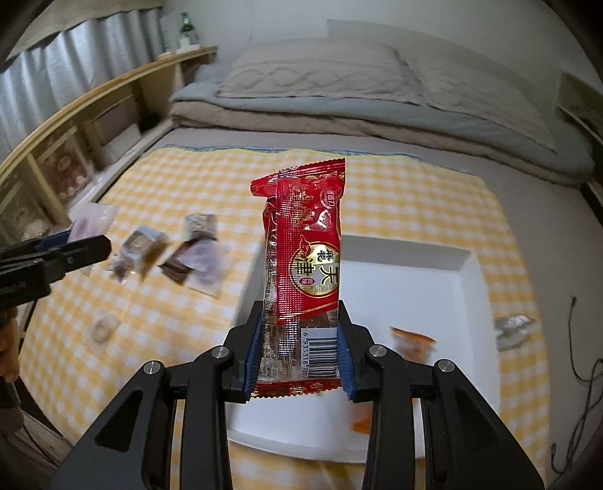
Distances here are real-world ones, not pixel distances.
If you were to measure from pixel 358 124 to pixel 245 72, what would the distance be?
1.649 feet

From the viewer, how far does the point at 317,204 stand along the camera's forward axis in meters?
0.114

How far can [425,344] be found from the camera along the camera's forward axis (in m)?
0.239

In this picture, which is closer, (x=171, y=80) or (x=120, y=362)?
(x=120, y=362)

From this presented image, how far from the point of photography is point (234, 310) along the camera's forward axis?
31.8 cm

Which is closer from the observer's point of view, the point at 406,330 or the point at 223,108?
the point at 406,330

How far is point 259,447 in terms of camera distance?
17.1cm

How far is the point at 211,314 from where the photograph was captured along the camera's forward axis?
1.029 ft

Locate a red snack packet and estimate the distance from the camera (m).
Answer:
(303, 248), 0.109 m

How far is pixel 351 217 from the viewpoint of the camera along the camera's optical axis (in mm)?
421

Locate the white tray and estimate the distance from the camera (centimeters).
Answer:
(410, 271), 33.8 centimeters

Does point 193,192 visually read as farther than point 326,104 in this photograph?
No

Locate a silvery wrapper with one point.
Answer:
(512, 330)

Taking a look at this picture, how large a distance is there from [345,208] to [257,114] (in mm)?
544

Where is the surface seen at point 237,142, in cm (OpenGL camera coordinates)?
(-19.6, 34.9, -68.9)

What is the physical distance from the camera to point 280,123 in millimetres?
723

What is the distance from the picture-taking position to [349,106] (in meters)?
0.654

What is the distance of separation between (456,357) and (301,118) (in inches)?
30.86

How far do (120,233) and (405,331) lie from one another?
0.567 metres

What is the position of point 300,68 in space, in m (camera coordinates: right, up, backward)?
(0.012, 0.685, -0.686)
